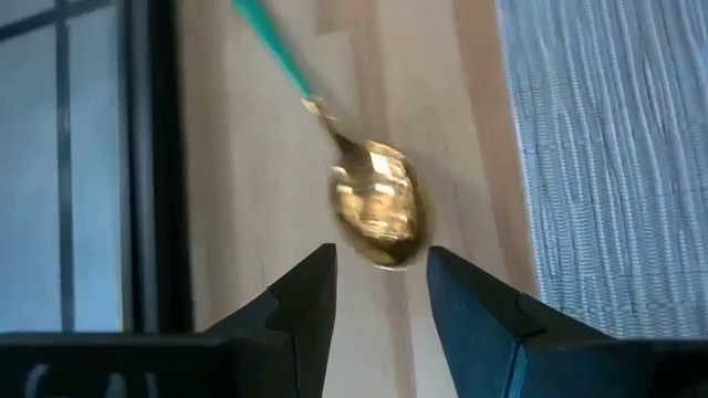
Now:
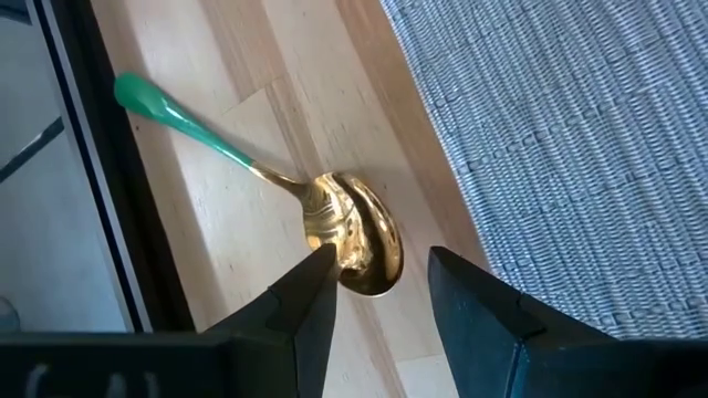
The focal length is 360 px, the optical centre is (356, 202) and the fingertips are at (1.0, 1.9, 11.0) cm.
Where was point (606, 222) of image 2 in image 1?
[645, 223]
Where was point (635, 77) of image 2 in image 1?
[700, 109]
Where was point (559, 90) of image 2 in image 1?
[634, 104]
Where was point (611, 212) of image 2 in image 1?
[651, 215]
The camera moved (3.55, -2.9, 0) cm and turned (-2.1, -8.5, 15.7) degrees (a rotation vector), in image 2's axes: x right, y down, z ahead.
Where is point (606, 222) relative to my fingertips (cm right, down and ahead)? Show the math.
Same point in image 1: (645, 223)
Lens distortion: small
Corrected for the turn = (645, 223) rotated by (2.1, 8.5, -15.7) degrees = (738, 113)
Disparity in x = 738 − 606 = 132 px
Pixels from centre = 738 − 356 = 382 px
Depth = (focal length × move right − pixels from centre × move ahead) ÷ disparity = (360 × 3.55 − 382 × 0) ÷ 132 = (1278 − 0) ÷ 132 = 1278 ÷ 132 = 9.7 cm
Right of the camera = (x − centre x) × depth ÷ focal length = (606 − 356) × 9.7 ÷ 360 = 6.7 cm
Down from the camera = (y − centre y) × depth ÷ focal length = (222 − 202) × 9.7 ÷ 360 = 0.5 cm
Offset = (right, down, depth) − fingertips = (6.7, 0.5, 9.7) − (1.0, 1.9, 11.0) = (5.7, -1.4, -1.3) cm
Between the fingers? no
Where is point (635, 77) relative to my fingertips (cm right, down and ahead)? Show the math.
Same point in image 1: (700, 109)
Lens distortion: small
Corrected for the turn = (700, 109) rotated by (2.1, 8.5, -15.7) degrees = (776, -38)
Disparity in x = 776 − 635 = 141 px
Pixels from centre = 776 − 356 = 420 px
Depth = (focal length × move right − pixels from centre × move ahead) ÷ disparity = (360 × 3.55 − 420 × 0) ÷ 141 = (1278 − 0) ÷ 141 = 1278 ÷ 141 = 9.1 cm
Right of the camera = (x − centre x) × depth ÷ focal length = (635 − 356) × 9.1 ÷ 360 = 7.1 cm
Down from the camera = (y − centre y) × depth ÷ focal length = (77 − 202) × 9.1 ÷ 360 = -3.2 cm
Offset = (right, down, depth) − fingertips = (7.1, -3.2, 9.1) − (1.0, 1.9, 11.0) = (6.1, -5.1, -1.9) cm
Between the fingers? no
